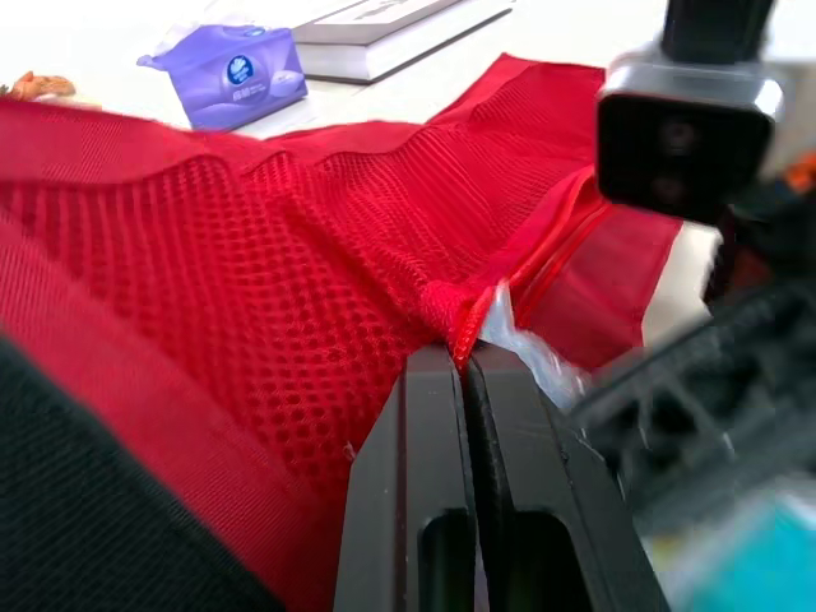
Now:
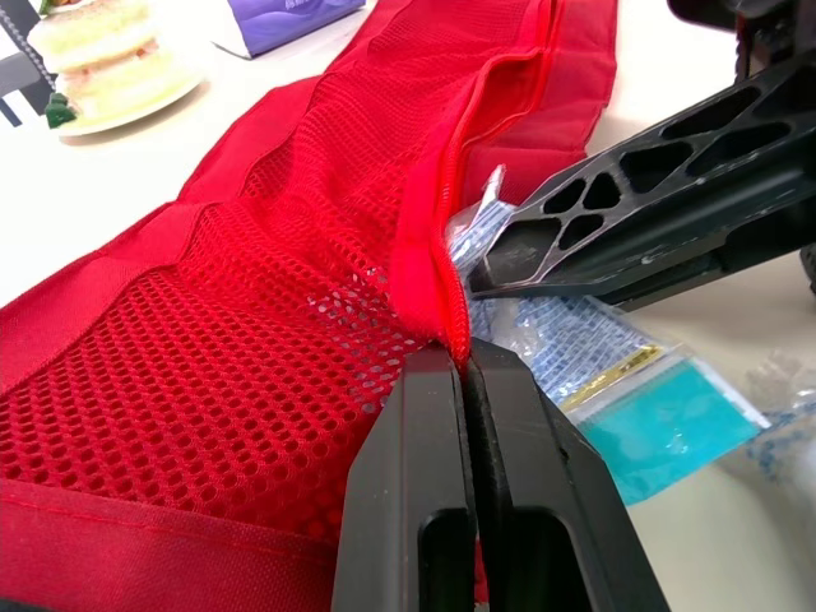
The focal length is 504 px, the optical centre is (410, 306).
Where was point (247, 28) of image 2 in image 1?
[197, 117]
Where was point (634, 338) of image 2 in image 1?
hidden
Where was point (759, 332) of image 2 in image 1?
hidden
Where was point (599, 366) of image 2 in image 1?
hidden
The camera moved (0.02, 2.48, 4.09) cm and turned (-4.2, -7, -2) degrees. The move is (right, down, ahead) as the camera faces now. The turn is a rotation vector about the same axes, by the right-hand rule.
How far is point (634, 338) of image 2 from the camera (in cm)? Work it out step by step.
Match in image 1: hidden, so can't triangulate
Estimated depth ≈ 10.1 cm
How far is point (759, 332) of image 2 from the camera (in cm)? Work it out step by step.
Match in image 1: hidden, so can't triangulate
Estimated depth ≈ 12.7 cm
